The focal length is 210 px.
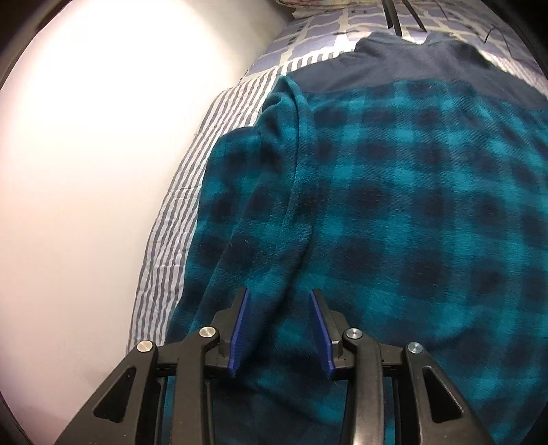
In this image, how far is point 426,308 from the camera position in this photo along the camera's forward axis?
0.116 m

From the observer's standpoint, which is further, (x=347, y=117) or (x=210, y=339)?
(x=347, y=117)

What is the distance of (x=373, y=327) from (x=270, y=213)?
136 millimetres

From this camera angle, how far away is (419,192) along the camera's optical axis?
14.3 centimetres

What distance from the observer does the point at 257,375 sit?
0.146 m

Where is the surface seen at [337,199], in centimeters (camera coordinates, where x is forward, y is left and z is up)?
(18.2, -5.6, 3.5)

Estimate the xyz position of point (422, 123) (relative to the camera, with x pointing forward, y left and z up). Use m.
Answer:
(0.155, -0.152, 0.118)

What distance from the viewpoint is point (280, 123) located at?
229 mm

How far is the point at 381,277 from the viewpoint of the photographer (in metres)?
0.142

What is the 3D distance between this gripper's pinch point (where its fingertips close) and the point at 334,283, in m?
0.055

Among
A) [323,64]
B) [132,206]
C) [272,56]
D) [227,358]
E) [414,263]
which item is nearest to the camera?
[227,358]

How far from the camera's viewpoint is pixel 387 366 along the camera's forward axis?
0.202ft

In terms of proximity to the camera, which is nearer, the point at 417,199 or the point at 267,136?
the point at 417,199

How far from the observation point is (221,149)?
269 millimetres

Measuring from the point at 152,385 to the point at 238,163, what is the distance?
0.251 meters

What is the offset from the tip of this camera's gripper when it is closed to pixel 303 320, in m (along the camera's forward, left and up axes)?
(0.032, -0.022, -0.030)

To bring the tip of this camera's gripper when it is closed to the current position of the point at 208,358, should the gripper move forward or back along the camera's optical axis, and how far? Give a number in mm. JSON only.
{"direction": "back", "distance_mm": 63}

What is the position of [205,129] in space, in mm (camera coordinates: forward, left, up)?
(399, 152, 236)

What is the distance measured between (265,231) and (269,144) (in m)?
0.108

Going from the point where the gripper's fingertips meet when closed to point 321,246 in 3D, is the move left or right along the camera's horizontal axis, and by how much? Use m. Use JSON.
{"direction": "right", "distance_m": 0.037}

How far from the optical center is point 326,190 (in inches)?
7.48

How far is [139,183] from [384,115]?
16.69 inches

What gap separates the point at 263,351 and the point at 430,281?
14.0 cm

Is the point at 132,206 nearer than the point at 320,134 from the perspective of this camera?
No

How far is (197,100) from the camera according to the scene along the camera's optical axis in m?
0.408

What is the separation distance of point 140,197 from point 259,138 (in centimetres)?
27.4

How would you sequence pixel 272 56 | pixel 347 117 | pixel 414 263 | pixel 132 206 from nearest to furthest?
pixel 414 263, pixel 347 117, pixel 132 206, pixel 272 56
